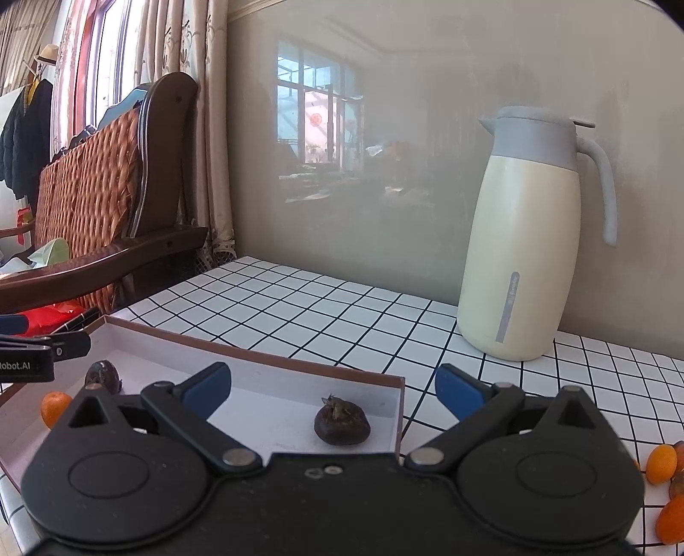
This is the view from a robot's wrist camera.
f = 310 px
[request] What's the z-distance of point (187, 341) from the camera? (in metres) Number only.
[reply] 0.276
[request] What's the z-distance of point (277, 372) from the camera? (in metres) Number only.
[reply] 0.259
[request] What's the z-distance of point (97, 103) from the camera? (in metres) Number only.
[reply] 1.263
[request] What's the z-distance of point (326, 423) from the camera? (in metres) Number only.
[reply] 0.224
